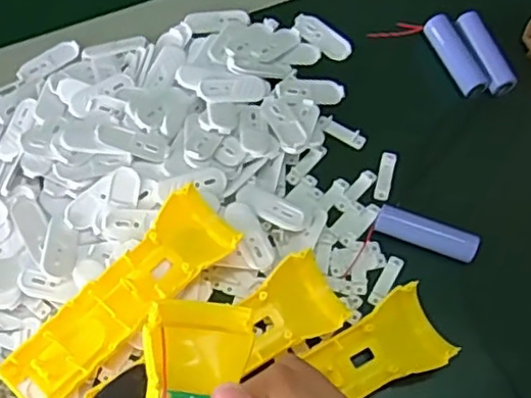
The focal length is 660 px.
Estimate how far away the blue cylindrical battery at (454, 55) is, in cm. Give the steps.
Edges: (430, 18), (478, 91)
True size ≈ 6.4 cm
Size in pixels = √((478 - 430)² + (91 - 18)²) = 87 px
Depth = focal length · true size / size in pixels = 660 · 6.4 / 87 = 48.6 cm
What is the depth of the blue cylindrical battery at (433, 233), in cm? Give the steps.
Edges: (376, 216), (477, 251)
True size ≈ 7.0 cm
Size in pixels = √((477 - 376)² + (251 - 216)²) = 107 px
Depth = focal length · true size / size in pixels = 660 · 7.0 / 107 = 43.2 cm
